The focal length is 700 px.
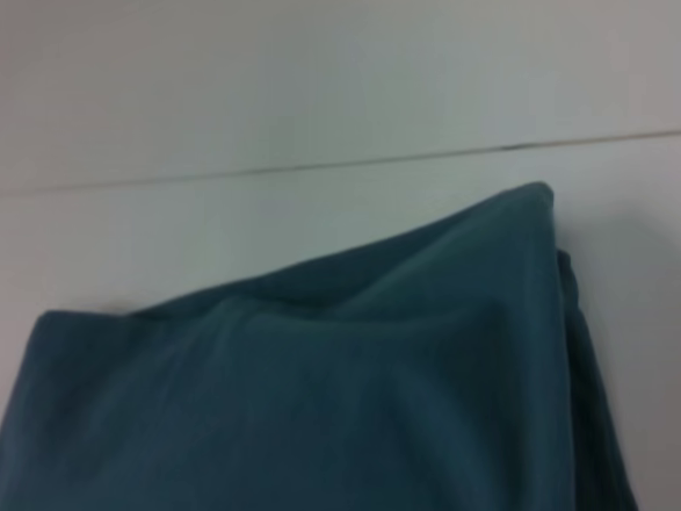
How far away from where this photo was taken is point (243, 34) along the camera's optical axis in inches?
17.95

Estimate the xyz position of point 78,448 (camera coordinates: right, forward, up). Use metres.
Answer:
(-0.123, 0.333, -0.090)

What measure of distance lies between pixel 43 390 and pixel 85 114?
0.675 ft

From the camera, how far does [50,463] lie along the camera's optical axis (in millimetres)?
335

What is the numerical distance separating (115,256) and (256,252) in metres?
0.09

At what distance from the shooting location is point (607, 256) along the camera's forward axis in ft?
0.93

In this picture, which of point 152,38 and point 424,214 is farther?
point 152,38

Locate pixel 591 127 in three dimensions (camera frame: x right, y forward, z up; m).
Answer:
(0.112, 0.317, 0.057)

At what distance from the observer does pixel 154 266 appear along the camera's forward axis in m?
0.38

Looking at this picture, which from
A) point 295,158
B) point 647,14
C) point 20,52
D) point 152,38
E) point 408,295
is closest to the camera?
point 408,295

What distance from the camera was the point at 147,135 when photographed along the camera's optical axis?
442mm

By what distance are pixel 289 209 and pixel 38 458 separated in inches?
6.69

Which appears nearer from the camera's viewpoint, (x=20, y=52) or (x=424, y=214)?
(x=424, y=214)

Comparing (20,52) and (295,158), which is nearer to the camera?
(295,158)

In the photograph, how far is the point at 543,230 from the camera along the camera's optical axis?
0.27m

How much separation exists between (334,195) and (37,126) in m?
0.26

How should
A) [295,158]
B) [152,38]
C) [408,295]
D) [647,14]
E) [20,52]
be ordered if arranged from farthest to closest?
[20,52], [152,38], [295,158], [647,14], [408,295]

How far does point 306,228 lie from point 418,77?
0.10m

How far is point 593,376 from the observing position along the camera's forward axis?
26.1cm

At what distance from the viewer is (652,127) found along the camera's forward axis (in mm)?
304

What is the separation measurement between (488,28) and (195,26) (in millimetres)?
212

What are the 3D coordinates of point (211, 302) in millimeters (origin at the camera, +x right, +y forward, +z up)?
(-64, 352, -24)

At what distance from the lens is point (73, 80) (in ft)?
1.66
